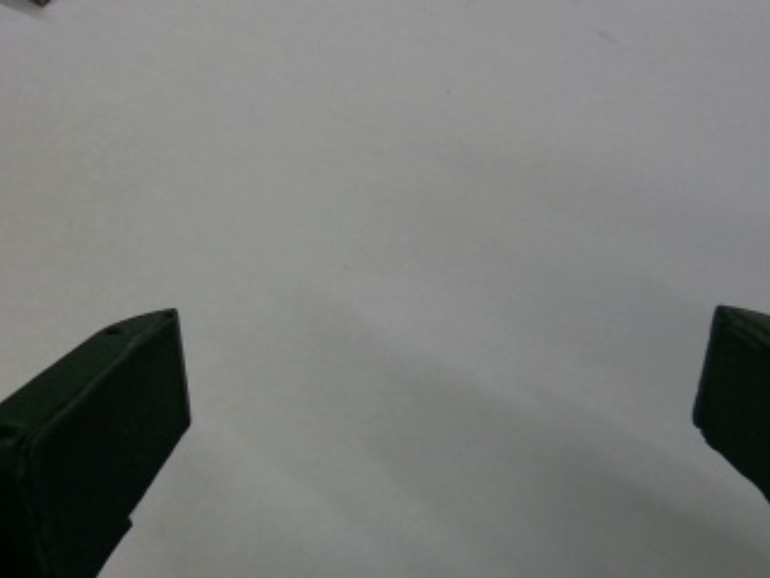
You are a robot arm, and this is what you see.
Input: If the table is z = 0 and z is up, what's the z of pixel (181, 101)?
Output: It's 0.0 cm up.
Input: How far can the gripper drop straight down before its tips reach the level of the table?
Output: The drop is 2.9 cm.
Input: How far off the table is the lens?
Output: The camera is at 12.9 cm.
